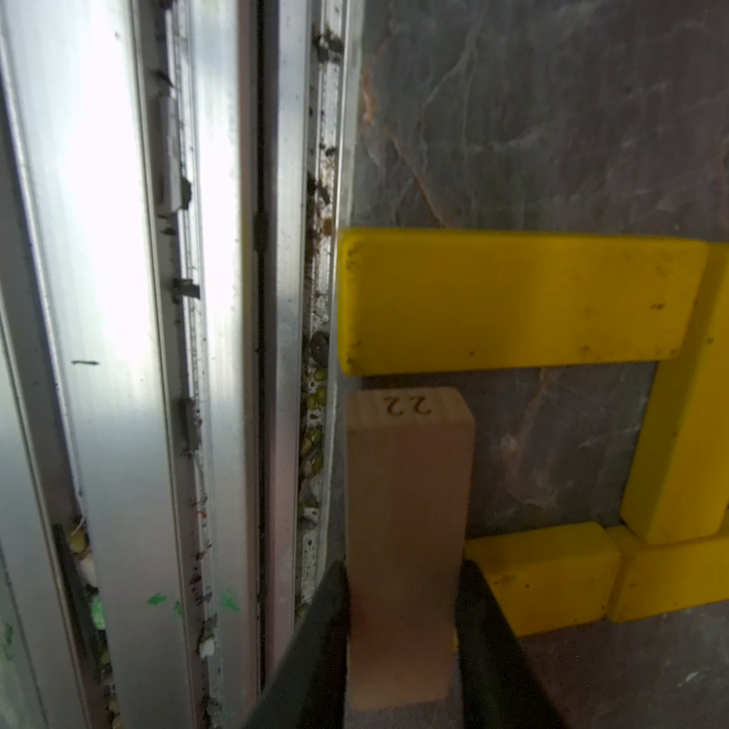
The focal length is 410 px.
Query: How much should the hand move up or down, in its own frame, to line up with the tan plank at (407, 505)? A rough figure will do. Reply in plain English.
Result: The up/down offset of the tan plank from the tool axis, in the gripper's frame, is 26 millimeters up.
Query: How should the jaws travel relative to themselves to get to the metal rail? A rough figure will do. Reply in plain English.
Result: In the end effector's own frame, reaching the metal rail takes a move of 42 millimeters to the left, 52 millimeters up and 28 millimeters forward.
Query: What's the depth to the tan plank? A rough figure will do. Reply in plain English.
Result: In camera coordinates, the tan plank has a depth of 83 millimeters.
